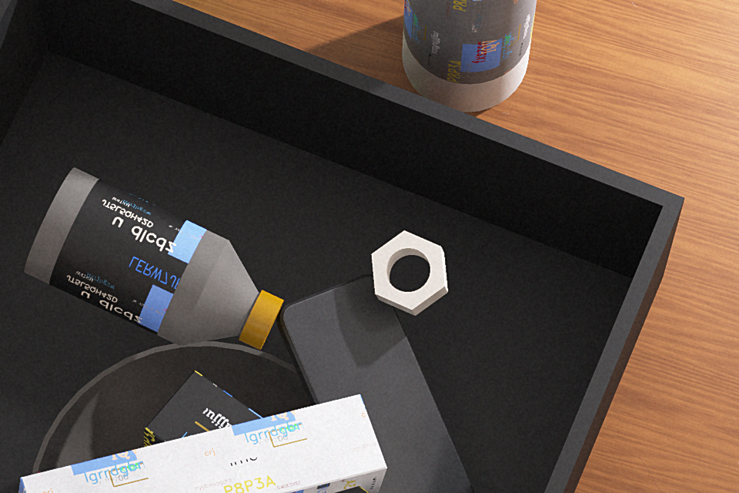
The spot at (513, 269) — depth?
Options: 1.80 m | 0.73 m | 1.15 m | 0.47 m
1.80 m
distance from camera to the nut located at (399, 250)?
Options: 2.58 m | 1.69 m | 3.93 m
1.69 m
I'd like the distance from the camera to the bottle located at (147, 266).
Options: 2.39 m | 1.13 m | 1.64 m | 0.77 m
1.64 m
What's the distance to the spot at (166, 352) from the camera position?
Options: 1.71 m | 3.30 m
1.71 m
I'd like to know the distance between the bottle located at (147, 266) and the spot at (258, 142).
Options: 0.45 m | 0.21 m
0.21 m
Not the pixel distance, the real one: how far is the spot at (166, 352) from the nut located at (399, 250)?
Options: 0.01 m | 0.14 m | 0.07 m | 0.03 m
0.14 m
